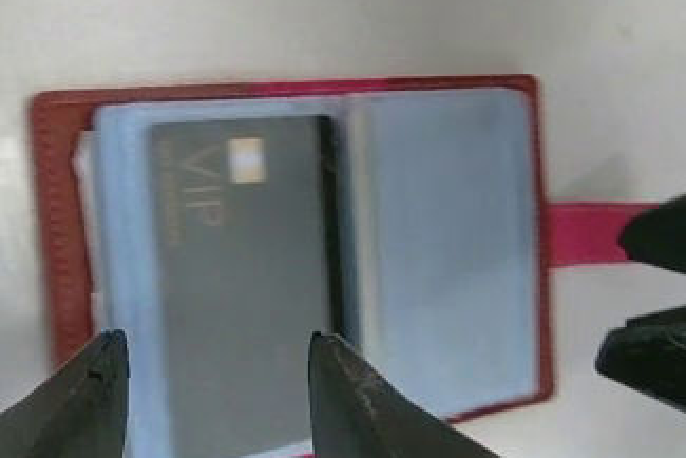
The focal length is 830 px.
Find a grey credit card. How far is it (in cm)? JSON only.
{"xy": [245, 188], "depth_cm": 21.0}
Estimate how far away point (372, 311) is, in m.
0.229
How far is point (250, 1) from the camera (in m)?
0.217
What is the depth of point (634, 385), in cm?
17.9
